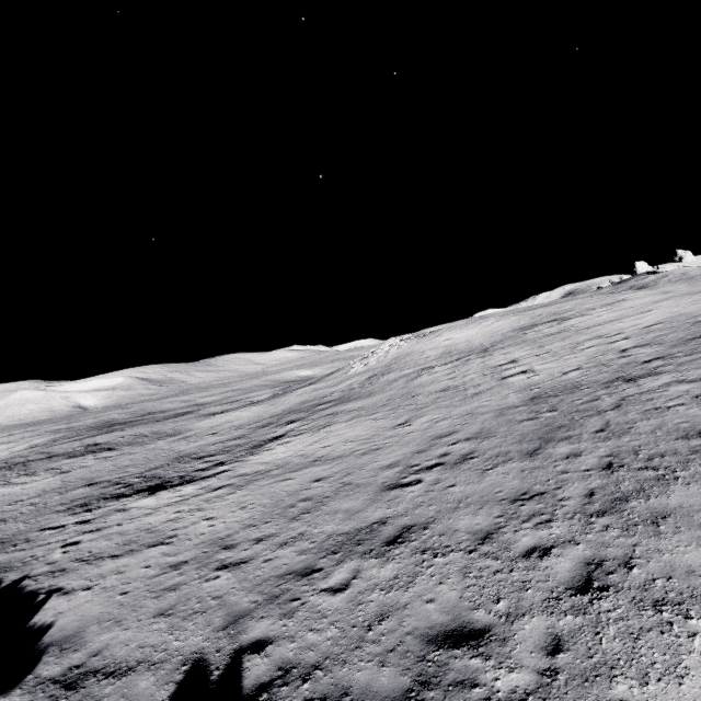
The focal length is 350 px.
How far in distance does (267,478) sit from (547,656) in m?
13.0

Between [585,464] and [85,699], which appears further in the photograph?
[585,464]

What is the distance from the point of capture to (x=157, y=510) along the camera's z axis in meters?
15.8

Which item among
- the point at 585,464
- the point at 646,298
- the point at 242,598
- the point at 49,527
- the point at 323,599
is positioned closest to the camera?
the point at 323,599

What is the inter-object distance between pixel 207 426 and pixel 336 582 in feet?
105

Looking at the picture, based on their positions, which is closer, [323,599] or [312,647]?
[312,647]

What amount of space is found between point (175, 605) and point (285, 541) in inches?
118

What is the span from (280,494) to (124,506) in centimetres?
947

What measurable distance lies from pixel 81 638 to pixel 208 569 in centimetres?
294

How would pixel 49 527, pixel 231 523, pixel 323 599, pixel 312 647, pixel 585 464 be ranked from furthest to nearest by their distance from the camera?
1. pixel 49 527
2. pixel 231 523
3. pixel 585 464
4. pixel 323 599
5. pixel 312 647

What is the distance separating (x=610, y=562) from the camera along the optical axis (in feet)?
20.7

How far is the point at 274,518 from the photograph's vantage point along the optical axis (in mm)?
11992

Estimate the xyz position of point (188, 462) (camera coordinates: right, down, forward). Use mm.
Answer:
(-10782, 7492, 23391)

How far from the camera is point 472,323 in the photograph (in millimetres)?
40281

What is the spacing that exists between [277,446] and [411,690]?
17.1 metres

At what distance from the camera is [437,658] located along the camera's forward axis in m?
5.59

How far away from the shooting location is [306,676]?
5.89m

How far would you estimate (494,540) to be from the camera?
7.74 metres

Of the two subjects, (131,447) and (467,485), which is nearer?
(467,485)

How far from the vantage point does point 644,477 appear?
8.23m

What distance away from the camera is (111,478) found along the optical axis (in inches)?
943

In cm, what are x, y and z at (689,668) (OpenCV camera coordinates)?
(431, 405, 446)

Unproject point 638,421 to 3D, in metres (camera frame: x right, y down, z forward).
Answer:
(8.80, 2.16, 10.73)
